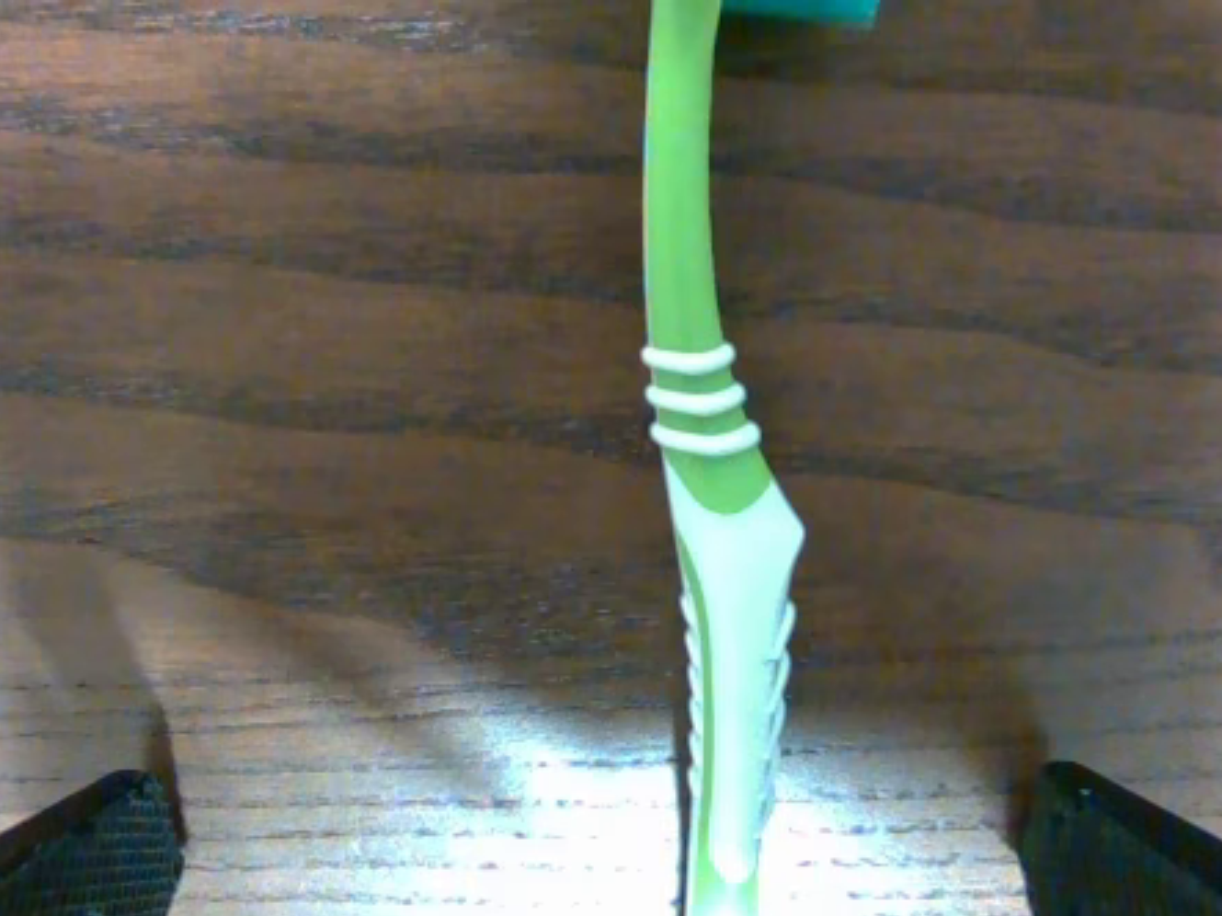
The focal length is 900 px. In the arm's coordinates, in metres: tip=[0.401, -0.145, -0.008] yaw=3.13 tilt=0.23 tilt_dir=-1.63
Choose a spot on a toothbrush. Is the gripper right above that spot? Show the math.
Toothbrush: at (724, 608)
Spot straight below the gripper: (568, 809)
Gap right in the picture ~ 0.015 m
Gap up in the picture ~ 0.025 m
Picture right, in the arm's axes = (cos(yaw), sin(yaw)) = (cos(3.13), sin(3.13)) = (-1.000, 0.012)
Picture up, in the arm's axes = (-sin(yaw), cos(yaw)) = (-0.012, -1.000)
Move = gap right * picture right + gap up * picture up = 0.015 * (-1.000, 0.012) + 0.025 * (-0.012, -1.000) = (-0.015, -0.025) m
Goal = tip + move = (0.401, -0.145) + (-0.015, -0.025) = (0.386, -0.170) m
Distance to move = sqrt((-0.015)**2 + (-0.025)**2) = 0.029 m
Lined up (within 0.02 m)? 0.029 >= 0.02, so no
